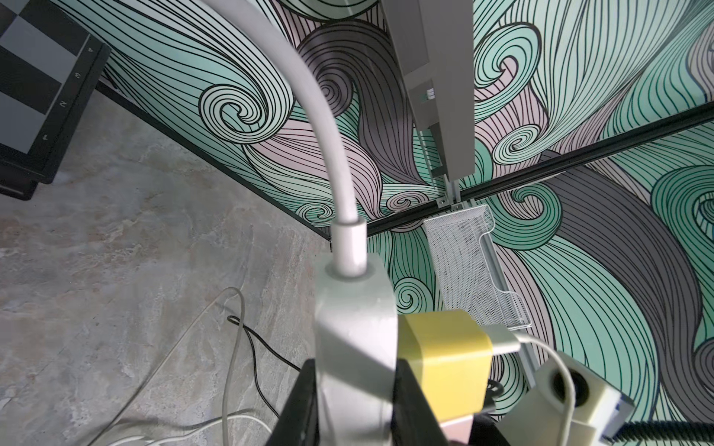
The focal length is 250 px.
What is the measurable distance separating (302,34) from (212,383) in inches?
17.35

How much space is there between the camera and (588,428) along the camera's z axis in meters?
0.156

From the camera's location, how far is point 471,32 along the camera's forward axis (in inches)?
7.58

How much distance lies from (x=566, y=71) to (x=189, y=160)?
25.25 inches

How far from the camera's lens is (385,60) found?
0.370 m

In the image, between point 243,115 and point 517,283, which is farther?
point 517,283

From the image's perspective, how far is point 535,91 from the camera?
0.455 meters

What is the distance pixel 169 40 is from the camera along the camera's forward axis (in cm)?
30.6

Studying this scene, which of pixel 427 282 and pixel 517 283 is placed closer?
pixel 517 283

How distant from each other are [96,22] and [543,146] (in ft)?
2.632

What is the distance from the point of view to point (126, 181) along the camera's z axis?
1.003 ft

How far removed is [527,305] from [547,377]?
47.9 cm

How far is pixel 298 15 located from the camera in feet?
1.007

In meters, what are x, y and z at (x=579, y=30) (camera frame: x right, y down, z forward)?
(0.337, -0.273, 0.371)

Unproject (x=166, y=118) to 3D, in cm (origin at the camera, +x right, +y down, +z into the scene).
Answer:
(-28.7, -15.8, 38.7)

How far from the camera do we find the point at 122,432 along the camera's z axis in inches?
9.32

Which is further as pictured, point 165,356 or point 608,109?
point 608,109
